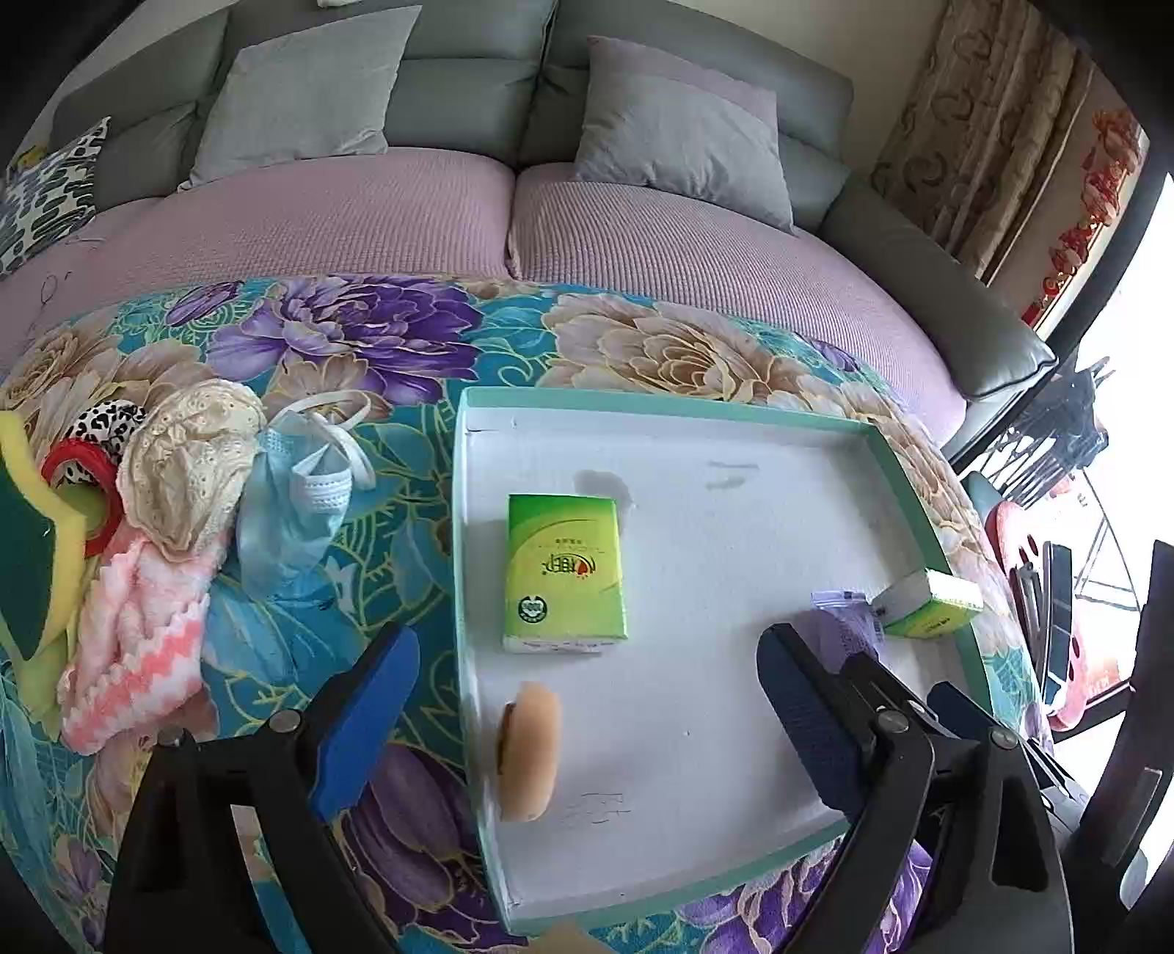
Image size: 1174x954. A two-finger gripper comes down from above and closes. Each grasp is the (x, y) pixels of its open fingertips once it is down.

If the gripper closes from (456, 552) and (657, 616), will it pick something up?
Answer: No

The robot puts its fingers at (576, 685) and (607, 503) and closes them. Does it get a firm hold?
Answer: Yes

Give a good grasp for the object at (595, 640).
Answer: [[483, 560], [628, 568]]

